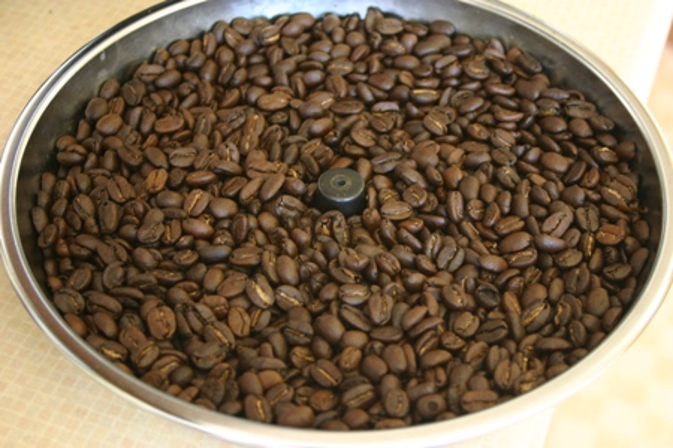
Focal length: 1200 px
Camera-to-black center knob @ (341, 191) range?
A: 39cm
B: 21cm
A
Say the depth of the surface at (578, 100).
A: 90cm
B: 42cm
B
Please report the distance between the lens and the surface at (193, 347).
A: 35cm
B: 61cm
A
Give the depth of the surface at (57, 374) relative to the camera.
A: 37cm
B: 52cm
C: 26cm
A
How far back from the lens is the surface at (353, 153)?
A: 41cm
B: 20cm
A
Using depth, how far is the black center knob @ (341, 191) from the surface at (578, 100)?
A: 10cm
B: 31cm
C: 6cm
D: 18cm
A
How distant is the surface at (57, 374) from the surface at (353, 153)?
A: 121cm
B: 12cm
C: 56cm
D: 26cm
B
